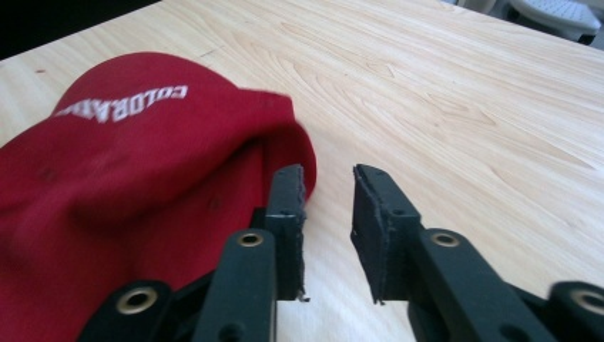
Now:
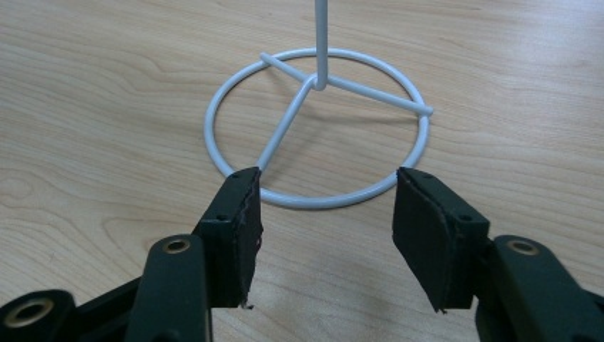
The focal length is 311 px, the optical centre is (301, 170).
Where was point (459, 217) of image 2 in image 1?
on the gripper
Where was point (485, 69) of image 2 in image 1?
out of view
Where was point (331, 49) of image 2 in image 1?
out of view
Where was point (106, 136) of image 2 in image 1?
out of view
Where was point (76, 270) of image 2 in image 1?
out of view
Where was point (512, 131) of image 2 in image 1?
out of view
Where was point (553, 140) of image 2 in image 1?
out of view
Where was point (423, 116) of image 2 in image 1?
out of view
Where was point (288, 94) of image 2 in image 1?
out of view
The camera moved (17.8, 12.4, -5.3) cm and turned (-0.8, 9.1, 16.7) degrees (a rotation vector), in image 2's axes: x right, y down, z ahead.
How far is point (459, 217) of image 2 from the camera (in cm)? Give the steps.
In image 1: it moves with the camera, so can't triangulate
Depth by eye ≈ 7.1 cm
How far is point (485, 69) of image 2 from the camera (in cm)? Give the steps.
In image 1: out of view, so can't triangulate
Depth by eye ≈ 21.5 cm
